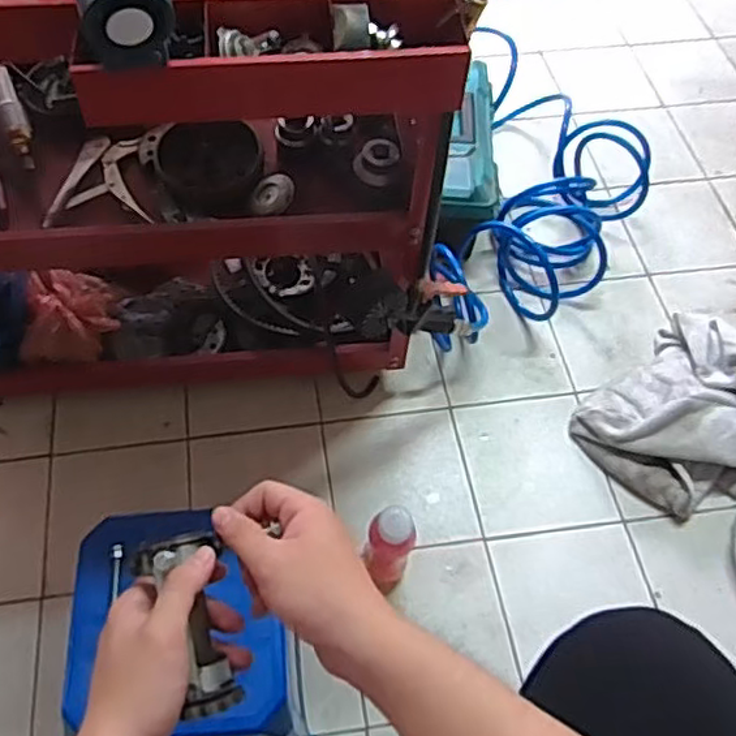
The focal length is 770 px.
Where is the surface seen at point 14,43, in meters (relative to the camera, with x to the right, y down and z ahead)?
(-0.491, -0.451, 0.984)

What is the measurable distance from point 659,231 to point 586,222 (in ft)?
0.747

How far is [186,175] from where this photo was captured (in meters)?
0.943

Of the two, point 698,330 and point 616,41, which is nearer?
point 698,330

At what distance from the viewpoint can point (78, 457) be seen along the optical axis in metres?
1.145

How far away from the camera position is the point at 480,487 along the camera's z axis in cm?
117.3

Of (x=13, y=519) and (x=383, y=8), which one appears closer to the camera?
(x=383, y=8)

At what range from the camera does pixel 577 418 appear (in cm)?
121.6

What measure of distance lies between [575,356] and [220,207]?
25.76 inches

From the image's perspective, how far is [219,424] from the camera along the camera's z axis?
119.5 centimetres

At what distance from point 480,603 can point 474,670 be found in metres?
0.648

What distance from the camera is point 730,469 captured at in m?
1.215

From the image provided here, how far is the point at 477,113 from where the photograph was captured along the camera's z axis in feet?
4.321

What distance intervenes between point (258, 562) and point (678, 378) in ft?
2.968

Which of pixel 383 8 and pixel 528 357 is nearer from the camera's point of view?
pixel 383 8

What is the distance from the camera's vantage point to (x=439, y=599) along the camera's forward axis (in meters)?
1.104

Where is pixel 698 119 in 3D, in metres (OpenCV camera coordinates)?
(0.685, -0.527, 1.615)

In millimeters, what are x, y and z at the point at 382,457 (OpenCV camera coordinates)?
(16, 127, 1200)

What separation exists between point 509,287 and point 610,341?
18.4 cm

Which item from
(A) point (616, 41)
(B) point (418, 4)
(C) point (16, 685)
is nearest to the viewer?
(B) point (418, 4)

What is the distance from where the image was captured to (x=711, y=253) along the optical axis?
1.442 m

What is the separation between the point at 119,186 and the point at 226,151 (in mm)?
150

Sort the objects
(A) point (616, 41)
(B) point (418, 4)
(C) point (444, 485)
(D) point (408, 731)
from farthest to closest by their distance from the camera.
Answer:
(A) point (616, 41) → (C) point (444, 485) → (B) point (418, 4) → (D) point (408, 731)
